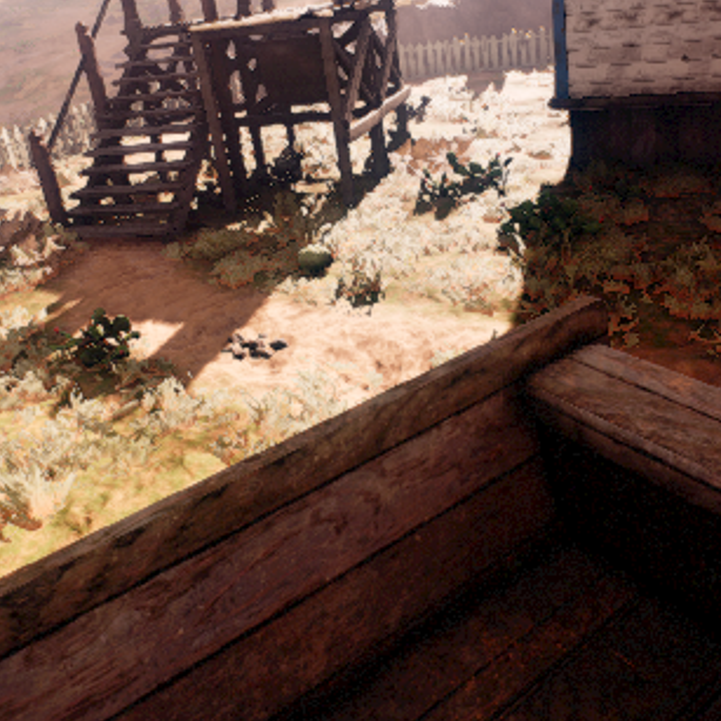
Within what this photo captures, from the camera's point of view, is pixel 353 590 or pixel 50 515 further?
pixel 50 515

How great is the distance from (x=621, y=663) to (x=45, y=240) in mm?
7983

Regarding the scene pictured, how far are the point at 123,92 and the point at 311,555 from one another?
979 cm

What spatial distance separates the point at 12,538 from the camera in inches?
178

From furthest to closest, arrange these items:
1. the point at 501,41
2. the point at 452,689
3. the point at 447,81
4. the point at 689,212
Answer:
the point at 501,41
the point at 447,81
the point at 689,212
the point at 452,689

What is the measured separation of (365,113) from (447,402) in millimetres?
8831

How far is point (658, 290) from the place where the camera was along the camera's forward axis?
19.9ft

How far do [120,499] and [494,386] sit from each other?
10.3ft

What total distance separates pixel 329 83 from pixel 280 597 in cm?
758

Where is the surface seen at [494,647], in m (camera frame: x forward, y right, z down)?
(2.19, 0.37, 0.76)

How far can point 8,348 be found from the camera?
6.80m

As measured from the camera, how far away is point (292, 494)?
1.98 meters

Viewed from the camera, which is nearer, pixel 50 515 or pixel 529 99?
pixel 50 515

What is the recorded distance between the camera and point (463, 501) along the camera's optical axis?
7.60 feet

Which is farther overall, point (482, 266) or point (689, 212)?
point (689, 212)

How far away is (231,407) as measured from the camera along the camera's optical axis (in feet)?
17.9

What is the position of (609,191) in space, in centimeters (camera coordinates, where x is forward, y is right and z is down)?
(791, 272, -187)

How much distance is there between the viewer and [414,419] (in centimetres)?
215

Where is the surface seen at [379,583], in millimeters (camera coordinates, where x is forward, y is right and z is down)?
(2184, 57, 594)

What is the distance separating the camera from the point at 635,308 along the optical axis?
19.4ft

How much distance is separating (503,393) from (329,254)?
548cm

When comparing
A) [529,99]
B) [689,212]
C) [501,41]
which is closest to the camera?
[689,212]

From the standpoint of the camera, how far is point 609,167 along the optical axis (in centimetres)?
936
